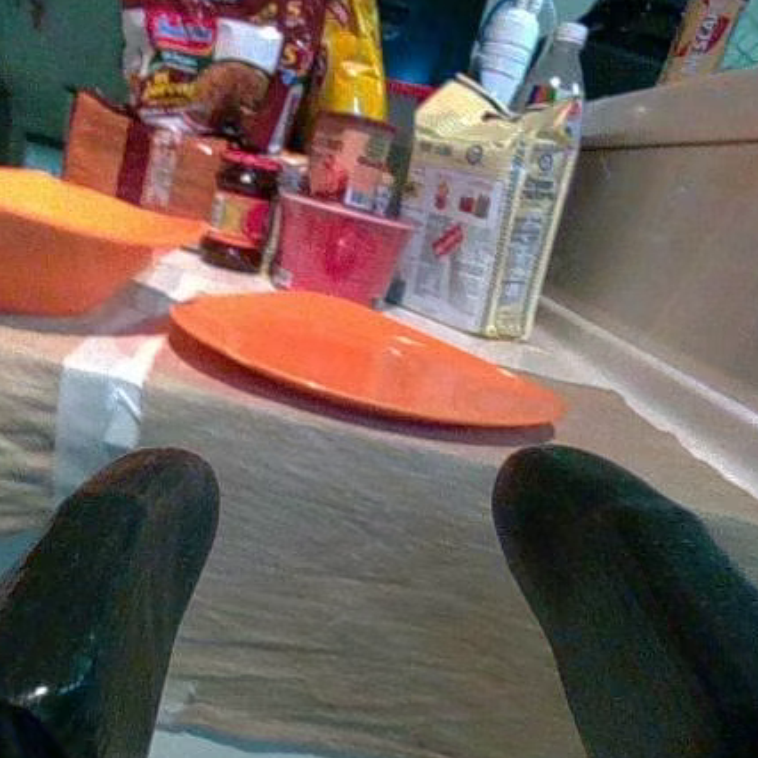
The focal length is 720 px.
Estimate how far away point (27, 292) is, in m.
0.360
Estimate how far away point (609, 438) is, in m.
0.420
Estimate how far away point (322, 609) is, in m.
0.373
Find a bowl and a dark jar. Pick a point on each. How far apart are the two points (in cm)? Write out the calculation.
Bowl: pixel (15, 241), depth ~ 32.8 cm
Dark jar: pixel (248, 178), depth ~ 65.5 cm
Offset across the image ~ 15.4 cm
Depth offset = 65.5 - 32.8 = 32.7 cm
Total distance = sqrt(offset across the image**2 + depth offset**2) = sqrt(15.4**2 + 32.7**2) = 36.1 cm
